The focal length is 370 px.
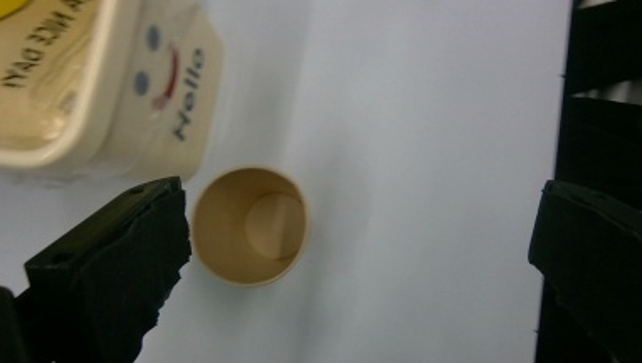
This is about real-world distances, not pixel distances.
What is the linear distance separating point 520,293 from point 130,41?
307mm

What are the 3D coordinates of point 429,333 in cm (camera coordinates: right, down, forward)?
(8.3, 11.6, 27.8)

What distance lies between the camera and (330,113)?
0.30 metres

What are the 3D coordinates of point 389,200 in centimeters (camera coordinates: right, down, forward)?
(5.4, 1.5, 29.1)

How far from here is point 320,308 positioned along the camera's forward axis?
0.29 m

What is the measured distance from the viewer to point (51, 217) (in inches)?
12.69

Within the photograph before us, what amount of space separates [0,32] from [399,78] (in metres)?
0.30

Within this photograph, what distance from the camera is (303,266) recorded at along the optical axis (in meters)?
0.29

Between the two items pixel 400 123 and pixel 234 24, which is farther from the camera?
pixel 234 24

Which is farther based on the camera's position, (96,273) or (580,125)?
(580,125)

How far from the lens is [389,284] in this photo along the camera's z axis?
285mm

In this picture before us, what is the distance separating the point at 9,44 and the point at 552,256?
364 mm

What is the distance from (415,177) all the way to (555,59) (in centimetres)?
14.7

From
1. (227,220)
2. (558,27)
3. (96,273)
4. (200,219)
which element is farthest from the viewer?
(558,27)

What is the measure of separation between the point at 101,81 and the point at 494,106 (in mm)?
271

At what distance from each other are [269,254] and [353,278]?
6.9 centimetres

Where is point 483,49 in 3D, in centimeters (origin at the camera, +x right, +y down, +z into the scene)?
(13.3, -10.8, 29.6)

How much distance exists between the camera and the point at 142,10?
19.6 centimetres

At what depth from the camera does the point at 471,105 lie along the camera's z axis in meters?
0.29

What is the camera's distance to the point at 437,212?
286 mm

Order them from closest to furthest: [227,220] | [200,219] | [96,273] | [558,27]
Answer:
[96,273] < [200,219] < [227,220] < [558,27]

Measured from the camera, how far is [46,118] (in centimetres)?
30.3

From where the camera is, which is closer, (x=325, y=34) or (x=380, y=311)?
(x=380, y=311)
